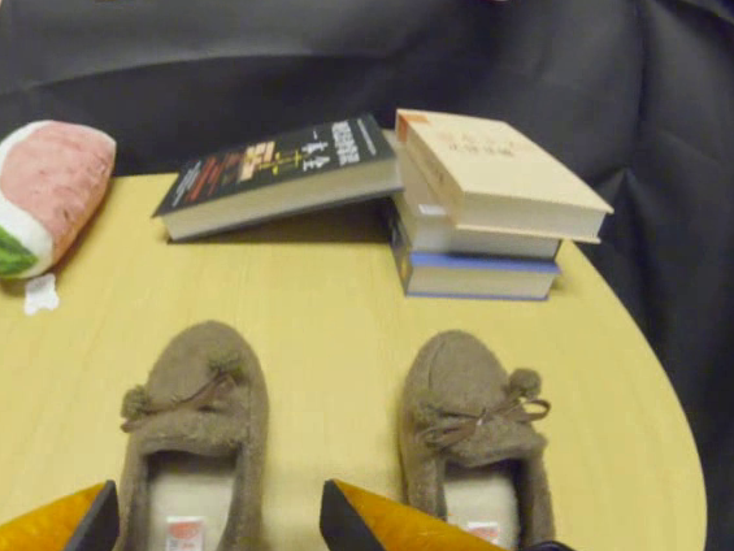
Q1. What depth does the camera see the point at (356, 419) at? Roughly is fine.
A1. 26 cm

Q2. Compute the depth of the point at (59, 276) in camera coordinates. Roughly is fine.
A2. 34 cm

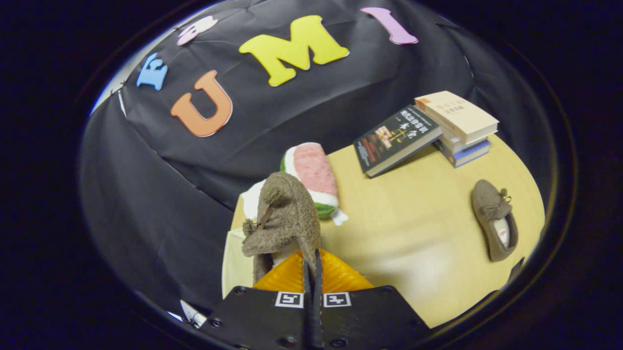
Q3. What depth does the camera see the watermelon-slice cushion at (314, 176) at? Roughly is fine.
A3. 42 cm

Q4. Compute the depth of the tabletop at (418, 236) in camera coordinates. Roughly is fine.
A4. 26 cm

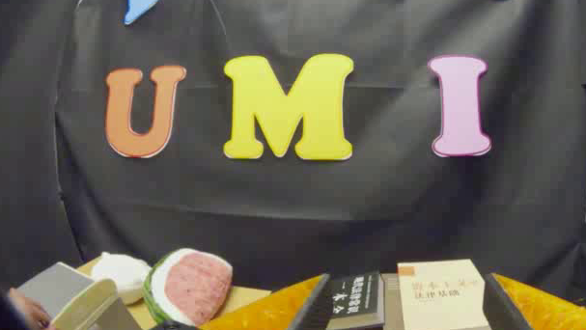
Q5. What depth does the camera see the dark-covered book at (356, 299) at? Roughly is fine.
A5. 51 cm

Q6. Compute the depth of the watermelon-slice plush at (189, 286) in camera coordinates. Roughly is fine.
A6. 58 cm

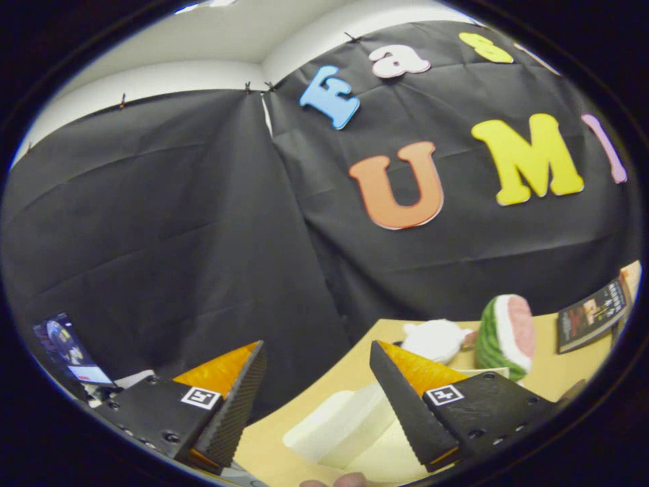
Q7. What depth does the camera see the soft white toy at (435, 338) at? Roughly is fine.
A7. 41 cm

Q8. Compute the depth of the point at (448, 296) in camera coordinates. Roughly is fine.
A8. 66 cm

